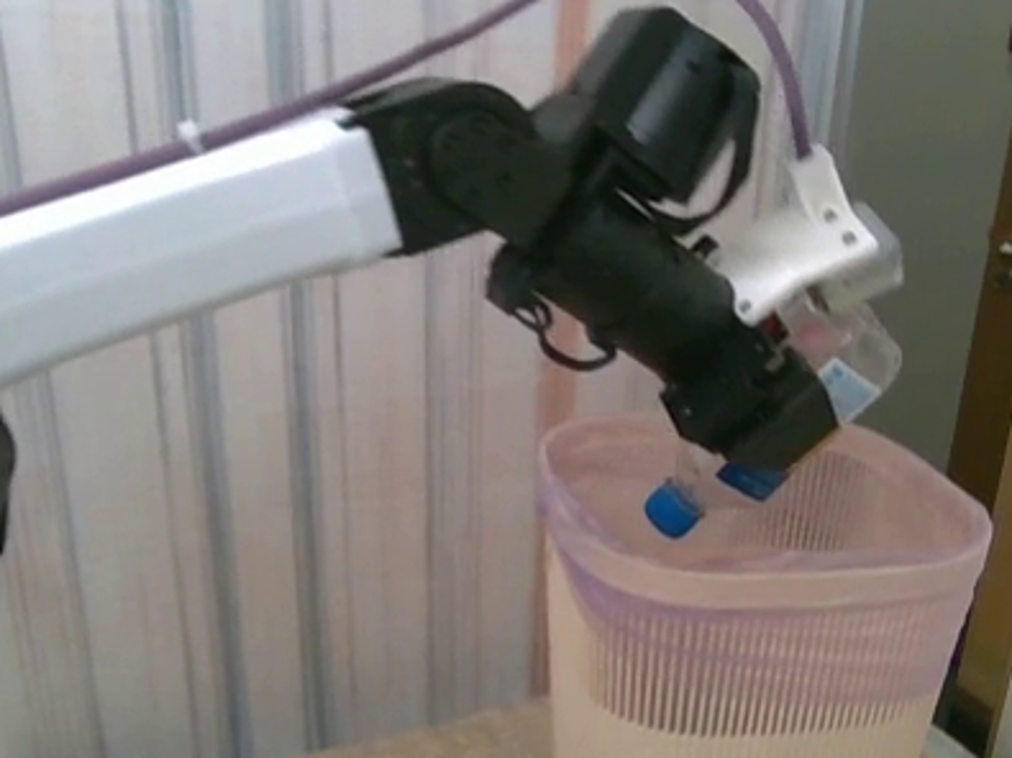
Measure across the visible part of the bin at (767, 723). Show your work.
Actual span: about 22.3 cm
Edge pixels: (554, 699), (936, 699)
Span in pixels = 936 - 554 = 382 px
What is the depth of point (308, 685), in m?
0.888
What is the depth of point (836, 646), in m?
0.514
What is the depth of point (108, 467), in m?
0.753
